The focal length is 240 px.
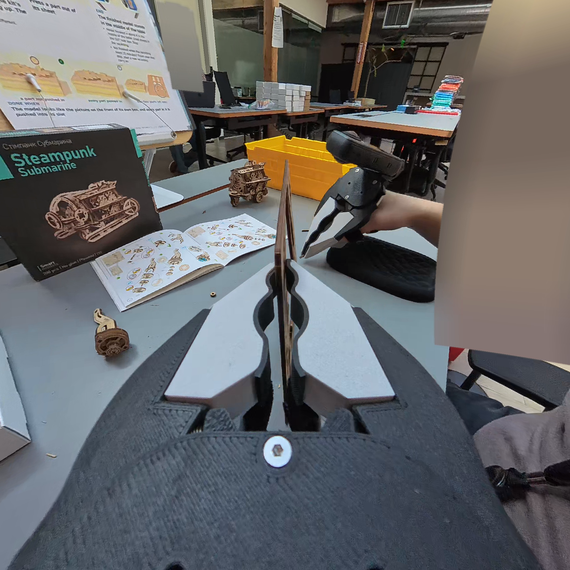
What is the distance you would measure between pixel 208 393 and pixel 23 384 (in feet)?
0.942

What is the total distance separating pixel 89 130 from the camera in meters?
0.312

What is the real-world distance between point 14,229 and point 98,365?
0.689 ft

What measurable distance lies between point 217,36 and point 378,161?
6251mm

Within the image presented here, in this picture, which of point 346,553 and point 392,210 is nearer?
point 346,553

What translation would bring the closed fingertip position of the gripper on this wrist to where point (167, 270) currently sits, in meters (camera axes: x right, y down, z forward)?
(-0.173, -0.008, 0.201)

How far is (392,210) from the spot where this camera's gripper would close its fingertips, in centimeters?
28.1

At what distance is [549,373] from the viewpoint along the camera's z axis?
40.2 centimetres

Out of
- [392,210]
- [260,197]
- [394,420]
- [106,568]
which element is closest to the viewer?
[106,568]

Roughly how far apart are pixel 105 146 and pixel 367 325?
1.395 ft

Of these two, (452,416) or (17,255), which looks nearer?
(452,416)

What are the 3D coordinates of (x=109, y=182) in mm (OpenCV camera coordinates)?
(-259, -152, 354)

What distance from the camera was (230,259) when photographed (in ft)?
1.297

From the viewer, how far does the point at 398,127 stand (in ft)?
4.788

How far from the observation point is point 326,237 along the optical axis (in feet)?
1.220

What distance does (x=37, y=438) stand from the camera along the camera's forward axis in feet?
0.641

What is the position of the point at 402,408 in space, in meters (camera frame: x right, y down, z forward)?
(0.030, 0.032, 0.062)

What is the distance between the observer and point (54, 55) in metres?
0.353

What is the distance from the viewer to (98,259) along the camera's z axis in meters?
0.376

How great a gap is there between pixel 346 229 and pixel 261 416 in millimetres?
269

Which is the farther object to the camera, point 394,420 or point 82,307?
point 82,307

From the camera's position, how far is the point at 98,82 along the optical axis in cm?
39.6

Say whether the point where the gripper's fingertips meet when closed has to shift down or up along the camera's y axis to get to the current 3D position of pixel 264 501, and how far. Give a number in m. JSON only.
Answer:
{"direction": "down", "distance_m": 0.054}

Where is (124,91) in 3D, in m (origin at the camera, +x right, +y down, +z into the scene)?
(-0.283, -0.341, 0.422)

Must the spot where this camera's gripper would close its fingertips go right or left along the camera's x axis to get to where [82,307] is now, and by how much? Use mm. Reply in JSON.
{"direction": "left", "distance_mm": 258}

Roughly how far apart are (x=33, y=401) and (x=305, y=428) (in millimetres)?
247

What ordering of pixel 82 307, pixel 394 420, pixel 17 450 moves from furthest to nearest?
pixel 82 307
pixel 17 450
pixel 394 420
